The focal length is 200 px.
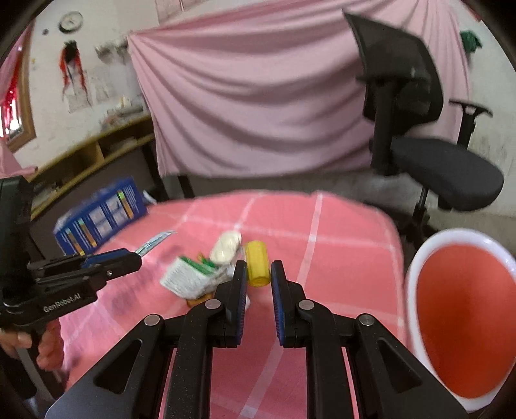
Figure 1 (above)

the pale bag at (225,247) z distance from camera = 23.4 centimeters
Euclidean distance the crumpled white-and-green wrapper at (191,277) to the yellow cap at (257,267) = 10.1 centimeters
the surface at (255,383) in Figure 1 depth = 10.2 centimeters
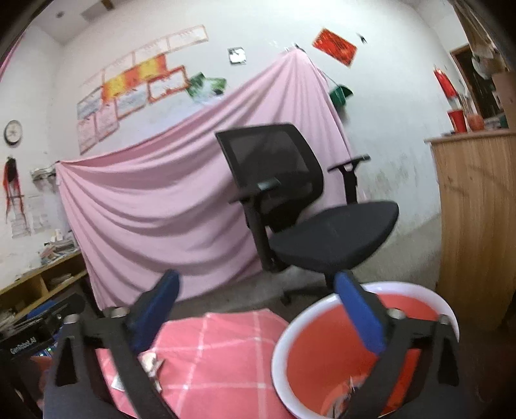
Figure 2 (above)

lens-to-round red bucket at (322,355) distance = 23.5 centimeters
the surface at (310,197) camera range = 94.1 centimeters
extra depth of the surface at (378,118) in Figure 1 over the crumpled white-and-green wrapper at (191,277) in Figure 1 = 19.3 centimeters
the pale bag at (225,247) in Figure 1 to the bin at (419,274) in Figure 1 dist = 24.6 centimeters
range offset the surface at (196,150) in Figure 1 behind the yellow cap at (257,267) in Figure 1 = 95.6 centimeters
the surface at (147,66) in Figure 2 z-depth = 94.1 centimeters
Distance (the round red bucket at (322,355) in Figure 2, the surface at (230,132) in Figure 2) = 82.7 centimeters
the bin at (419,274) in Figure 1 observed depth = 17.2 centimeters
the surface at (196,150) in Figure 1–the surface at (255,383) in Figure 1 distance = 115.0 centimeters
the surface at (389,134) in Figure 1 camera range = 38.1 centimeters
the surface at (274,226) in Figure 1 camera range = 26.7 centimeters
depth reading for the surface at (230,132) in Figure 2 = 79.7 centimeters
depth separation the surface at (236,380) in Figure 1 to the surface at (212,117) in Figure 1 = 84.7 centimeters
